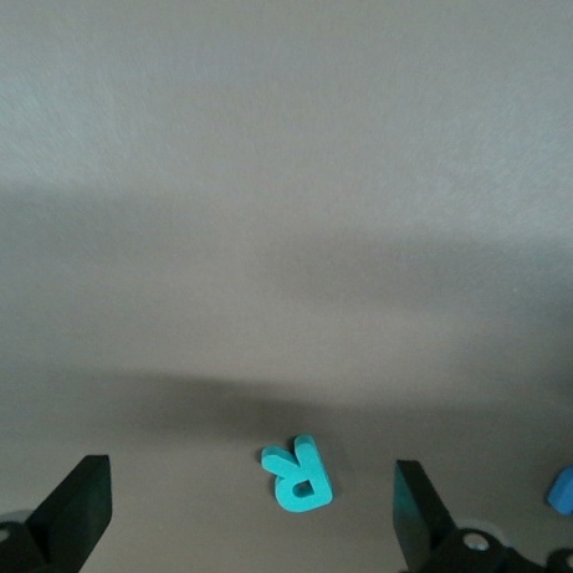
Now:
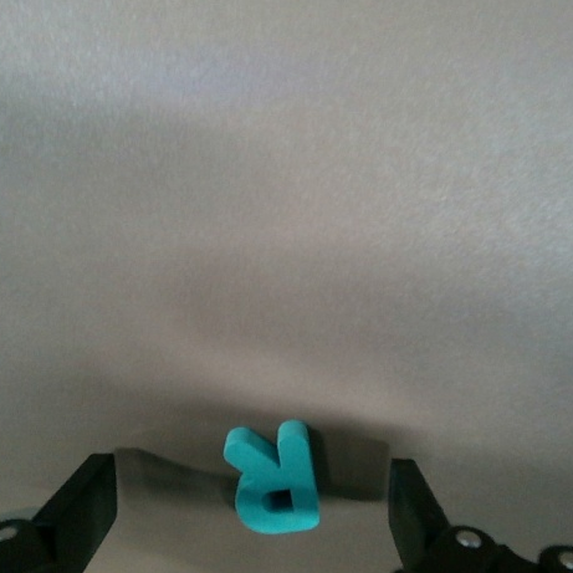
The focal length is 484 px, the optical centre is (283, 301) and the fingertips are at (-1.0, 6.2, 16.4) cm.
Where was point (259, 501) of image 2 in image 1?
[290, 490]
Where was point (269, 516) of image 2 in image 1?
[297, 499]
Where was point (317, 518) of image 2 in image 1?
[331, 496]
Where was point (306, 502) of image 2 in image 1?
[322, 486]
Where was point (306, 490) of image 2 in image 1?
[321, 478]
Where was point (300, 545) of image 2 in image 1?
[322, 517]
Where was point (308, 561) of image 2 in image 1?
[332, 526]
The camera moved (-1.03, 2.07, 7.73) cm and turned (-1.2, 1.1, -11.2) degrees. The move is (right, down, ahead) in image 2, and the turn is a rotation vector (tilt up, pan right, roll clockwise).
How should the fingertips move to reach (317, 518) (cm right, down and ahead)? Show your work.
Match in image 1: (331, 496)
Lens distortion: small
Corrected for the turn = (331, 496) rotated by (1.2, -1.1, 11.2) degrees = (284, 489)
Shift in x = 284 - 317 = -33 px
Pixels from centre = 284 - 283 = 1 px
Depth = (focal length × move right - pixels from centre × move ahead) / shift = (484 × (-1.03) - 1 × 7.73) / (-33) = (-498.52 - 7.73) / (-33) = -506.25 / (-33) = 15.3 cm
Right of the camera = (x - centre x) × depth / focal length = (317 - 283) × 15.3 / 484 = 1.1 cm
Down from the camera = (y - centre y) × depth / focal length = (518 - 301) × 15.3 / 484 = 6.9 cm
From the fingertips = (right, down, depth) - fingertips = (1.1, 6.9, 15.3) - (-1.0, 6.2, 16.4) = (2.1, 0.7, -1.1) cm
Would closing now pinch that exact spot? maybe
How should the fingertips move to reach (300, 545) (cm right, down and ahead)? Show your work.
Match in image 1: (322, 517)
Lens distortion: small
Corrected for the turn = (322, 517) rotated by (1.2, -1.1, 11.2) degrees = (271, 507)
Shift in y = 507 - 545 = -38 px
Pixels from centre = 507 - 301 = 206 px
Depth = (focal length × move down - pixels from centre × move ahead) / shift = (484 × 2.07 - 206 × 7.73) / (-38) = (1001.88 - 1592.38) / (-38) = -590.5 / (-38) = 15.5 cm
Right of the camera = (x - centre x) × depth / focal length = (300 - 283) × 15.5 / 484 = 0.5 cm
Down from the camera = (y - centre y) × depth / focal length = (545 - 301) × 15.5 / 484 = 7.8 cm
From the fingertips = (right, down, depth) - fingertips = (0.5, 7.8, 15.5) - (-1.0, 6.2, 16.4) = (1.5, 1.6, -0.9) cm
Would closing now pinch that exact spot? maybe
